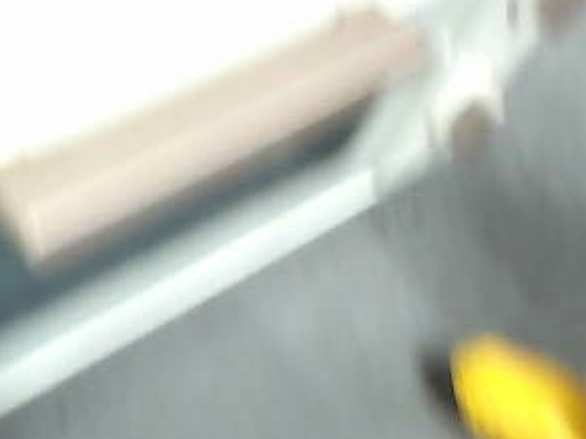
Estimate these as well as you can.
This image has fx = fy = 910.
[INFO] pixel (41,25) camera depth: 224 millimetres
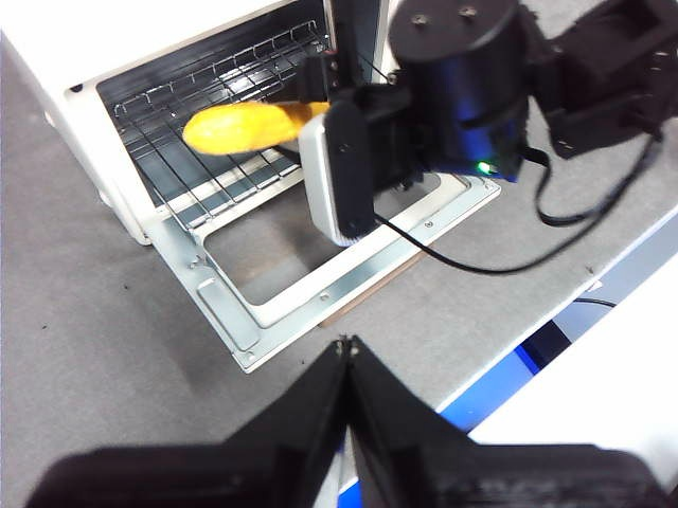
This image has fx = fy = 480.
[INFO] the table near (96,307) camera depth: 427 millimetres
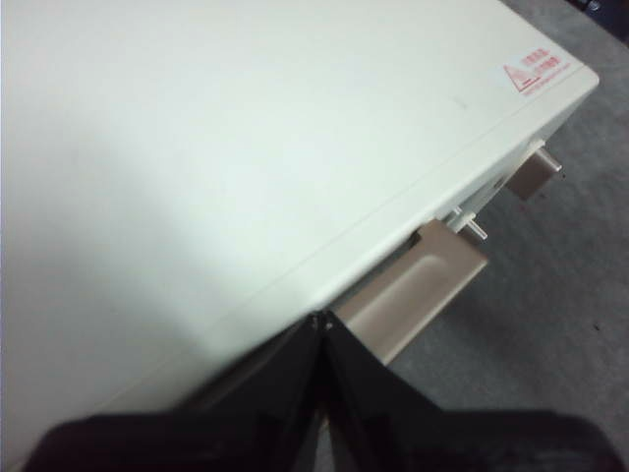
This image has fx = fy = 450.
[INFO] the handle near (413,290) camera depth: 156 millimetres
